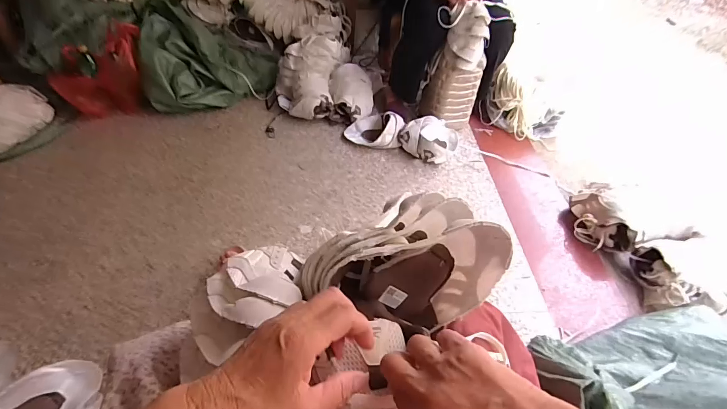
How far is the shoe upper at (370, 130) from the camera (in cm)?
143.9
